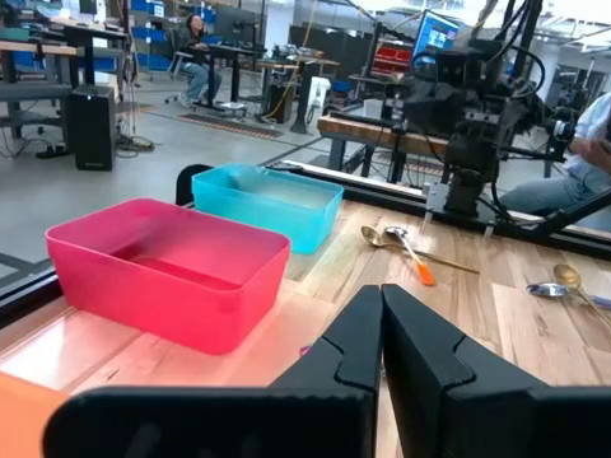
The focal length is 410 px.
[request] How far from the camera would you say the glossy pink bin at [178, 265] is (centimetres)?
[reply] 45.4 centimetres
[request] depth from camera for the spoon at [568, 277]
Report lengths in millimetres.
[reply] 572 millimetres
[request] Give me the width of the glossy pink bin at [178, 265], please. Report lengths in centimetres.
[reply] 19.3 centimetres
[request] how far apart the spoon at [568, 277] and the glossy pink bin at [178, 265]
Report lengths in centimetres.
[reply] 50.9 centimetres
